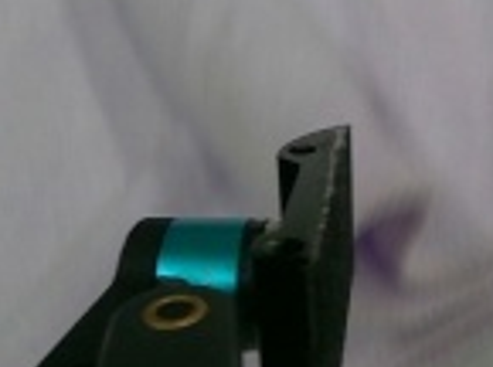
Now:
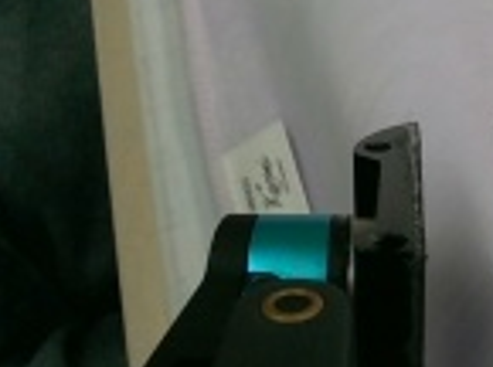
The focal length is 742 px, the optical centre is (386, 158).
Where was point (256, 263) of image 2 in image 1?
on the gripper
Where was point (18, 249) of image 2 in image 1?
out of view
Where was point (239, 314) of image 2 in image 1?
on the gripper
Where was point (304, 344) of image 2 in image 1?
on the gripper
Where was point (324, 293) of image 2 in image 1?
on the gripper
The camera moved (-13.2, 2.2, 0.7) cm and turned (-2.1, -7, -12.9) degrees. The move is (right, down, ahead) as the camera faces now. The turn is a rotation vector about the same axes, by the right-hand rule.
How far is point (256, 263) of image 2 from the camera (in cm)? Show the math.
Match in image 1: it moves with the camera, so can't triangulate
Depth ≈ 8.1 cm
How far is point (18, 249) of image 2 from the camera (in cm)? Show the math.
Match in image 1: out of view, so can't triangulate
Depth ≈ 34.2 cm
